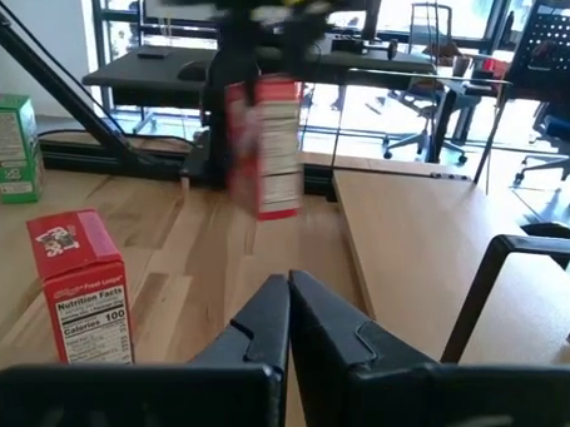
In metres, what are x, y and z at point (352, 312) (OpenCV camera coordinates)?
(0.013, 0.019, 0.079)

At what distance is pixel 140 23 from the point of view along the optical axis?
3268 mm

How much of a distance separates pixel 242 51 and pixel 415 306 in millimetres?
249

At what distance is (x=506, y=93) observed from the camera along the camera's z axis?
6.616 feet

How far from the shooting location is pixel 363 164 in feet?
2.238

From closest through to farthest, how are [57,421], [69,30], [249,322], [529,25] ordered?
[57,421] < [249,322] < [529,25] < [69,30]

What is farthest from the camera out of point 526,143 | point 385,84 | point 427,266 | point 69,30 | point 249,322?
point 526,143

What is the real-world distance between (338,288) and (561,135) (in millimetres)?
3161

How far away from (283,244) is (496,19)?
3601 millimetres

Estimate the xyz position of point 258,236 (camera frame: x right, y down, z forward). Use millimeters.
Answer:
(-32, 27, 484)

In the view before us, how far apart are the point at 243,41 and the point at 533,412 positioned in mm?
332

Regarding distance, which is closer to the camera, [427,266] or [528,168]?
[427,266]

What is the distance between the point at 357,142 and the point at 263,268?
127.39 inches

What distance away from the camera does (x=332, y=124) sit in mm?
3558

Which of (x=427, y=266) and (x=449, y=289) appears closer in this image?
(x=449, y=289)

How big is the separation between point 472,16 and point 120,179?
11.864 ft

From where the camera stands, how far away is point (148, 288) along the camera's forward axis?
0.378 metres

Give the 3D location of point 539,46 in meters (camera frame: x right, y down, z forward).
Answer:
(1.155, -0.761, 1.943)

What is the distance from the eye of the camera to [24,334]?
30.9 cm

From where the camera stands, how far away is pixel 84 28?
3.191m

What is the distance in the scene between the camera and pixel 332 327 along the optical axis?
0.237 ft

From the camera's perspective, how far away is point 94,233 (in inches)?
9.27

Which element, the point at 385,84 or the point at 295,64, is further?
the point at 385,84
